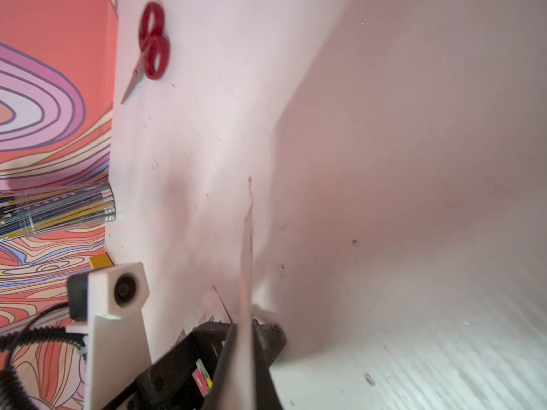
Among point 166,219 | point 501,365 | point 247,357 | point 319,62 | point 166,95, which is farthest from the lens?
point 166,219

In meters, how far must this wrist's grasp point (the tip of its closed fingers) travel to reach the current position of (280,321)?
0.089

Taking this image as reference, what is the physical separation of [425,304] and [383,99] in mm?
87

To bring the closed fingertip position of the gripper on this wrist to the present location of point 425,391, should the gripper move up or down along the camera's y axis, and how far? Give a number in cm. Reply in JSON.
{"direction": "down", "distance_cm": 3.1}

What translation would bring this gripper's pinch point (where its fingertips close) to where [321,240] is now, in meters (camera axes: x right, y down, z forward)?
(0.039, -0.031, 0.048)

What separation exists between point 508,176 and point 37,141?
586mm

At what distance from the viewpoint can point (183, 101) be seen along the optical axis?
218mm

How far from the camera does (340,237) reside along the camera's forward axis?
0.441 feet

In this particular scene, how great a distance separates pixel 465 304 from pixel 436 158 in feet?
0.183

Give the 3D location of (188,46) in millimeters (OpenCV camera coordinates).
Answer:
(-78, -134, 200)

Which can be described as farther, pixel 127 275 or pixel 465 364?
pixel 127 275

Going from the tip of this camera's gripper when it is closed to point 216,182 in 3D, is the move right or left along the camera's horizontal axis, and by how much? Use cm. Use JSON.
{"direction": "left", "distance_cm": 4.1}

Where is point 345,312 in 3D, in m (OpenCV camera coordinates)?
(0.040, 0.058, 0.139)

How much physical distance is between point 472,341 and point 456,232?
0.137 ft

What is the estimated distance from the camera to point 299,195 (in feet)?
0.485

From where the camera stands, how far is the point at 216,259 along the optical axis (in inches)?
8.78

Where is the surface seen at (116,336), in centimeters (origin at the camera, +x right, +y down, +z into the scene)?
(-11.4, 8.8, 15.2)

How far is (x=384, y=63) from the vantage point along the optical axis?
4.25 inches

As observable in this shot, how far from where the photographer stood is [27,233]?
1.184ft

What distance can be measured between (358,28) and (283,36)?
0.148ft

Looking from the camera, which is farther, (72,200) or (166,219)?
(72,200)

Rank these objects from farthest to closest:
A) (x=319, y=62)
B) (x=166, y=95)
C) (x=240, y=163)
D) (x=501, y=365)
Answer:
(x=166, y=95), (x=240, y=163), (x=319, y=62), (x=501, y=365)

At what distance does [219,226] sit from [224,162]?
57 mm

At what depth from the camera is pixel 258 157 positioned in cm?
16.5

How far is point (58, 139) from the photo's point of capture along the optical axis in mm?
384

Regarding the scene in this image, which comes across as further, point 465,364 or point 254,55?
point 254,55

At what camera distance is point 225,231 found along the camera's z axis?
8.06 inches
